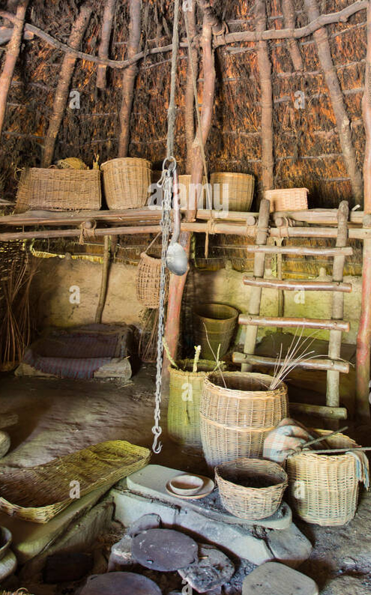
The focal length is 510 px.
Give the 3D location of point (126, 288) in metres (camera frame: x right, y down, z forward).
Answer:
(-0.88, -0.16, 7.54)

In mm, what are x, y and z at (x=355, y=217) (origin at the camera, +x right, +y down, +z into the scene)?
(1491, -711, 4374)

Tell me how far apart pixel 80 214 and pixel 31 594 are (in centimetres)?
354

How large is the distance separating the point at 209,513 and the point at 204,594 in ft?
1.35

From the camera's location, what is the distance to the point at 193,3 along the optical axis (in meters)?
4.71

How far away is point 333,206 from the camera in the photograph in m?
5.65

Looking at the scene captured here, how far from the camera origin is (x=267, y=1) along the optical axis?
4578 millimetres

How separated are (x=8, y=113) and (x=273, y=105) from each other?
3016 mm

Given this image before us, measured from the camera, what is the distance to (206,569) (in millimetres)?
2985

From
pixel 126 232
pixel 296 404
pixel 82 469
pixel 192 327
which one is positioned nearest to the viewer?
pixel 82 469

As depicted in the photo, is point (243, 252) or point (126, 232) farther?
point (243, 252)

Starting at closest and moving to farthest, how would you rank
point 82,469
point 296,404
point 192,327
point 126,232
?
1. point 82,469
2. point 296,404
3. point 126,232
4. point 192,327

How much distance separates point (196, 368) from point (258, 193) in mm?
2278

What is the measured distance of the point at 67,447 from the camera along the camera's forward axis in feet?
14.4

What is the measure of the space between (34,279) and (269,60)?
4.59 metres

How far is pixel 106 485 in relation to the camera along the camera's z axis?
353 centimetres

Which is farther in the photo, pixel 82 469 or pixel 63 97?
pixel 63 97

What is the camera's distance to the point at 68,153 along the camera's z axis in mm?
6240

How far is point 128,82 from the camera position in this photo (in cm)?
558

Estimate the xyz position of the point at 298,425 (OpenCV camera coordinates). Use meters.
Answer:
(0.73, 0.80, 3.39)

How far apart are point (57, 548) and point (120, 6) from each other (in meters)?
4.90

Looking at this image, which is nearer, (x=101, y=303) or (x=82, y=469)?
(x=82, y=469)

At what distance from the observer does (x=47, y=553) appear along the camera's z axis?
304cm
